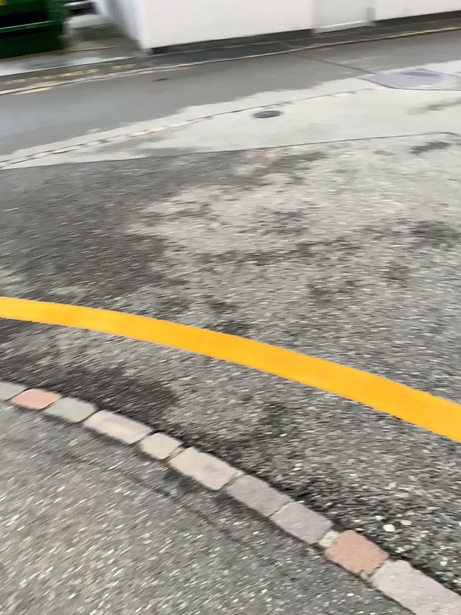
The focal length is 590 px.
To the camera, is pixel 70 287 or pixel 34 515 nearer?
pixel 34 515

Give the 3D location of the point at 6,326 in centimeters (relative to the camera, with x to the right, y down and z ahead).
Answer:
(-101, 8, 268)

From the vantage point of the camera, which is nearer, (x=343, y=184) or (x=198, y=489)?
(x=198, y=489)

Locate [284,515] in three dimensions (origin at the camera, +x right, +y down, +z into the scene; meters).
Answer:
(0.14, 0.55, 1.55)

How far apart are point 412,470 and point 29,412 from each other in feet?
4.26

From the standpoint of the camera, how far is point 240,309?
8.46ft

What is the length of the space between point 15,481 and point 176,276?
4.61 feet

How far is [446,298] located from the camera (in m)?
2.47

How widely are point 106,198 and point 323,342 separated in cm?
241

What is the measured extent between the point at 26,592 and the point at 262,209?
2.63 meters

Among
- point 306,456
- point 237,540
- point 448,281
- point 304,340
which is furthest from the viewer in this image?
point 448,281

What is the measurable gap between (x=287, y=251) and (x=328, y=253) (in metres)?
0.22

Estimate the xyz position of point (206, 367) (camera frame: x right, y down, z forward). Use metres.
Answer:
(-0.09, 0.23, 2.23)

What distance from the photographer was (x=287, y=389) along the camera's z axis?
6.76 ft

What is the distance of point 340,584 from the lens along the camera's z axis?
1349 millimetres

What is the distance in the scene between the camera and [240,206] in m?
3.69

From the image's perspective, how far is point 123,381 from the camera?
7.23 feet

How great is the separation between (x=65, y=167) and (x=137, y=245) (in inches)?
78.2

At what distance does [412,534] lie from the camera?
1.48m

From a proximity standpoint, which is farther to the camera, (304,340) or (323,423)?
(304,340)

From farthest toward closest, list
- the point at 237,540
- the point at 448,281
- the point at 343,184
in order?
the point at 343,184, the point at 448,281, the point at 237,540

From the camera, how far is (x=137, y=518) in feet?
5.24

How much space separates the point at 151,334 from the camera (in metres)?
2.47
